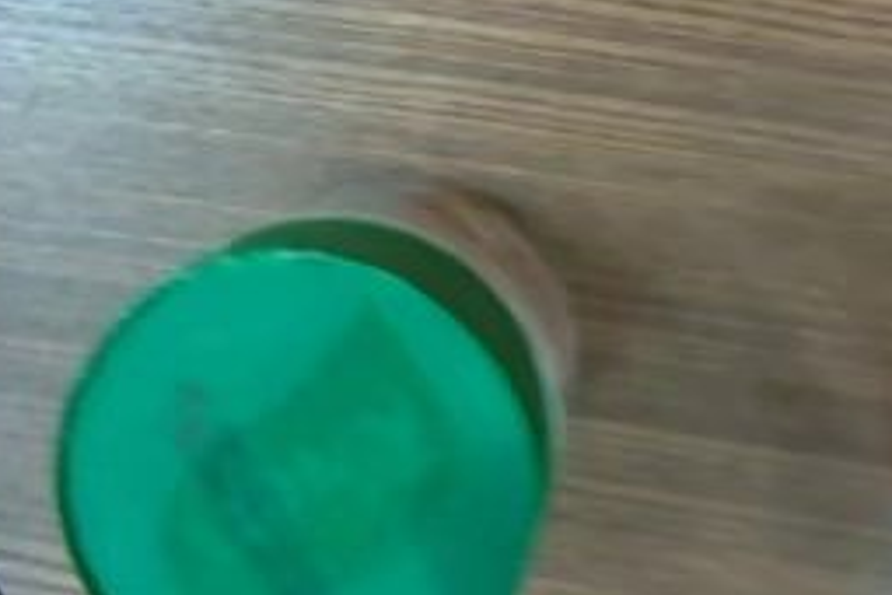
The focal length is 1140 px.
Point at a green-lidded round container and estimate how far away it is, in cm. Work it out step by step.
Pixel: (313, 414)
Edges: (73, 392), (546, 489)
Size in the image = √((546 - 73)² + (489 - 392)²) = 483 px
Actual size ≈ 6.2 cm
Depth = focal length × actual size / size in the image = 1140 × 6.2 / 483 = 14.6 cm
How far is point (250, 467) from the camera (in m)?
0.145
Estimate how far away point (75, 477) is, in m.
0.146
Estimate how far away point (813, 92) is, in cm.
21.9
